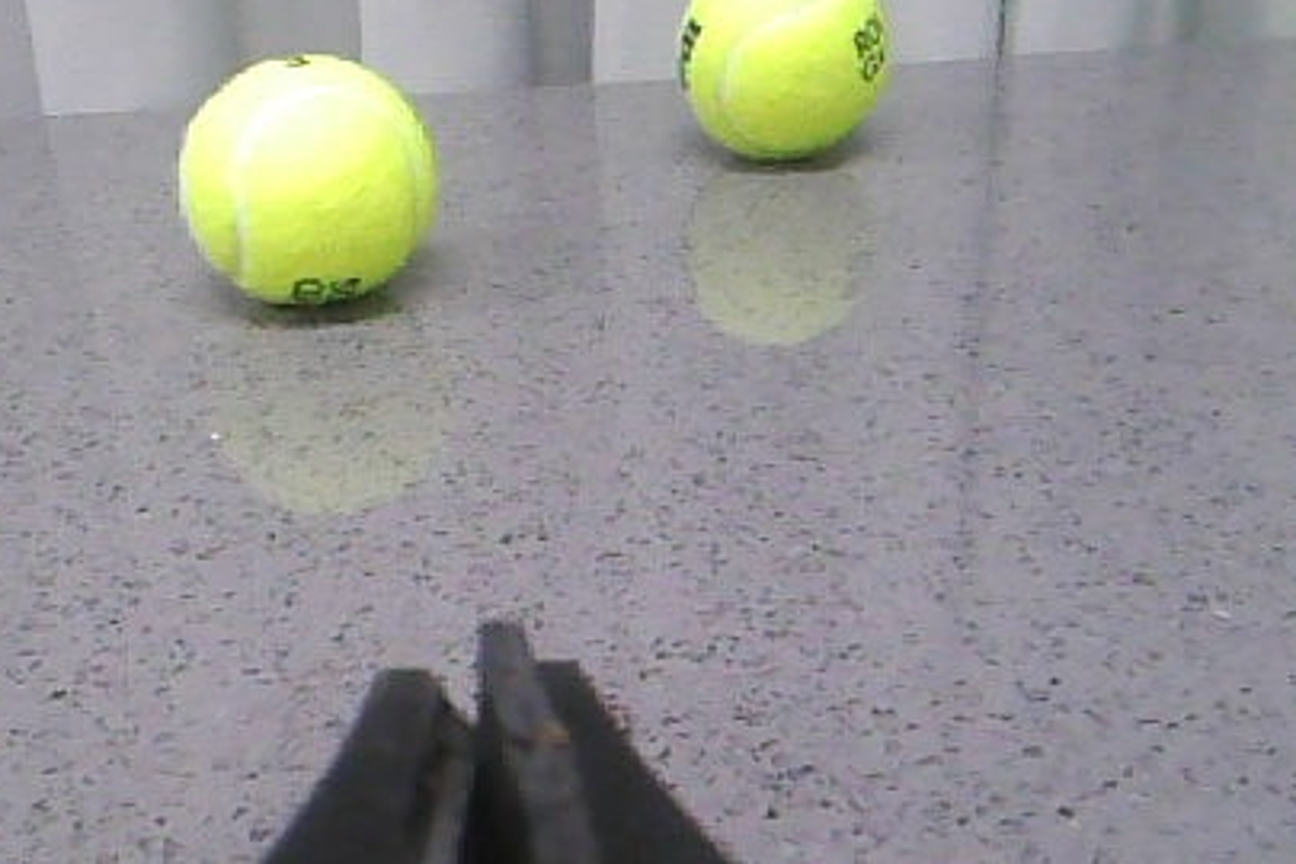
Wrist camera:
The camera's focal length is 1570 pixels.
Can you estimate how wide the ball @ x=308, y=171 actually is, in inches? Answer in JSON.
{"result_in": 2.8}
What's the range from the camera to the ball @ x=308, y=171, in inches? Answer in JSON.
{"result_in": 16.3}
